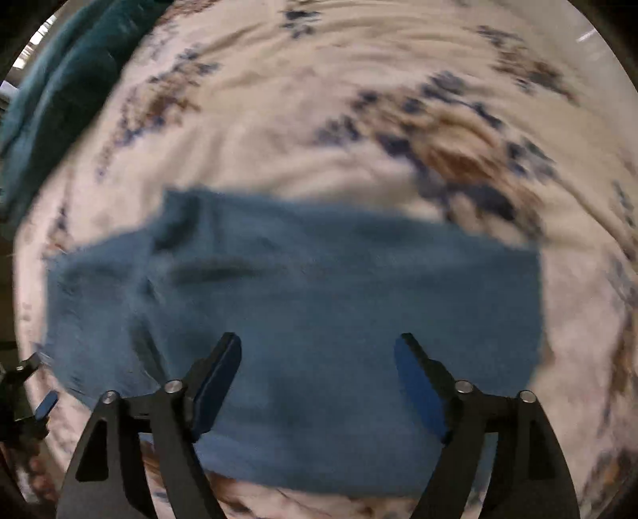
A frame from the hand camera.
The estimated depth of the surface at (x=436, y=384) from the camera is 0.07 m.
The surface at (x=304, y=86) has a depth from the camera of 0.20 m.
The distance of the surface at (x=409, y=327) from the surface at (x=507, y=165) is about 0.18 m.
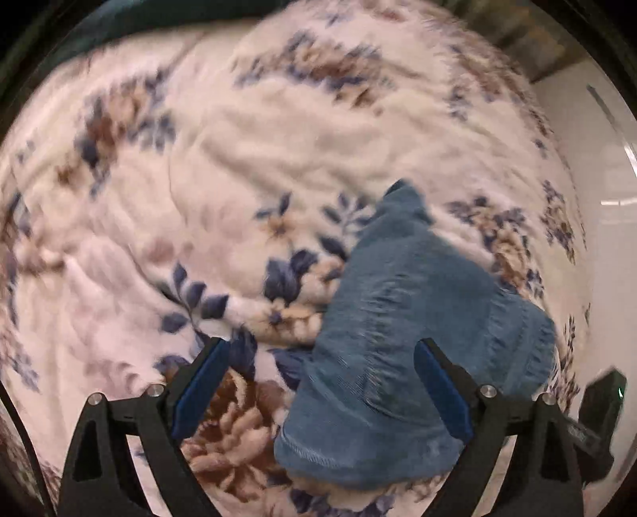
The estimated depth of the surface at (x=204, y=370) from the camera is 0.08 m.
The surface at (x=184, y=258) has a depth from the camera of 0.17 m.
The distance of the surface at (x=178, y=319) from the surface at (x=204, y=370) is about 0.10 m.
